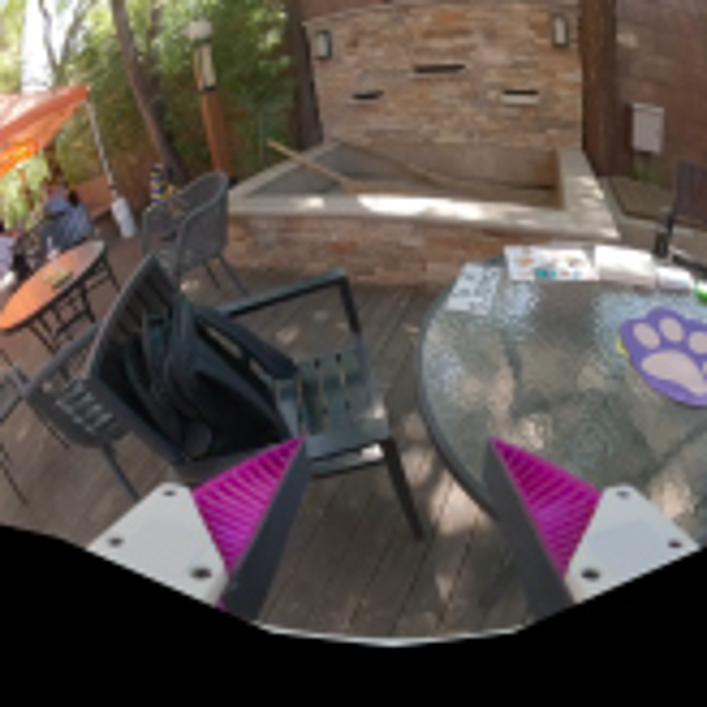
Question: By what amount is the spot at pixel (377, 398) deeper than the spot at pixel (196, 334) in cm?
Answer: 23.6 cm.

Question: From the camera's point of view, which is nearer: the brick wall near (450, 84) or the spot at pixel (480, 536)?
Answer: The spot at pixel (480, 536).

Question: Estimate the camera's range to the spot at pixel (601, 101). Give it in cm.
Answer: 201.5 cm.

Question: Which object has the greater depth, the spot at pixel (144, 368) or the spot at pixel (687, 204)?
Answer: The spot at pixel (687, 204).

